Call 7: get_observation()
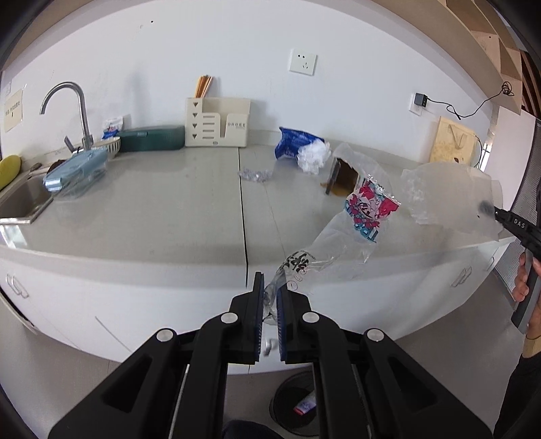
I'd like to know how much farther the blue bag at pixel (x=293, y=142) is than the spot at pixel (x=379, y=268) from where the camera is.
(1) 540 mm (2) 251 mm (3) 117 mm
2
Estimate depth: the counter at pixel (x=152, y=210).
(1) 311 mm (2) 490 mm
1
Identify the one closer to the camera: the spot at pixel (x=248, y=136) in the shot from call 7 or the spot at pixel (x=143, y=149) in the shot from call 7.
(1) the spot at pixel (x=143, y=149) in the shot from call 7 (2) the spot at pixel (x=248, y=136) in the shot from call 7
1
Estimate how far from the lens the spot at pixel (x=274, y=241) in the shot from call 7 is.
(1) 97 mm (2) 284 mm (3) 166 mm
2
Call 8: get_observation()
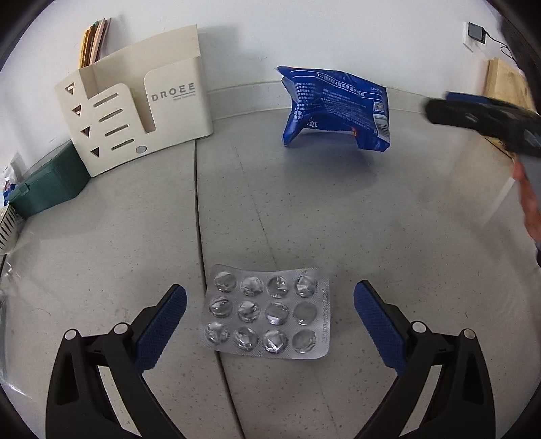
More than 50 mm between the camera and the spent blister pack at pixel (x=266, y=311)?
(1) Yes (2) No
1
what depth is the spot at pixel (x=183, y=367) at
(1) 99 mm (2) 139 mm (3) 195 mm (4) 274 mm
1
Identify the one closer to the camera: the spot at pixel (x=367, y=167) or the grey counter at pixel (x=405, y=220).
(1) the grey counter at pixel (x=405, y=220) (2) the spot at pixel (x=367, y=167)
1
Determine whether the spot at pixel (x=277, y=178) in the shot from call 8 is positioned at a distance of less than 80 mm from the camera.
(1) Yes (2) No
2
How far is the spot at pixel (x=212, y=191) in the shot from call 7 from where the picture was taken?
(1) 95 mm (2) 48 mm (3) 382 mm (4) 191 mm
3
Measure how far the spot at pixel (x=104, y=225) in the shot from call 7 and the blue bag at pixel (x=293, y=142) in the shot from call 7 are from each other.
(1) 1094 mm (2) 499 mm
2
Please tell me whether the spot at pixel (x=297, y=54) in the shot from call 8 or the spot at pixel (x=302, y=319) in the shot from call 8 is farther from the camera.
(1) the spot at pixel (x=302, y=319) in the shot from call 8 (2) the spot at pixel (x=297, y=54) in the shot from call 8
2
